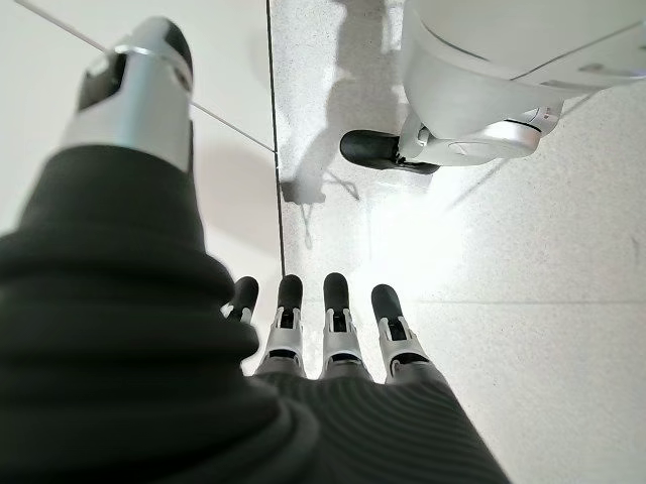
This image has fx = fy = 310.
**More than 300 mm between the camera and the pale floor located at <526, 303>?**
Yes.

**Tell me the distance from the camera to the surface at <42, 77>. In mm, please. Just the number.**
162

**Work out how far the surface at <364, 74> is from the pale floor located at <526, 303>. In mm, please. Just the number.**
512

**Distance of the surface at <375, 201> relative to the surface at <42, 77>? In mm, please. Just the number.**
516

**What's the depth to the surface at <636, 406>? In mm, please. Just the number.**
586

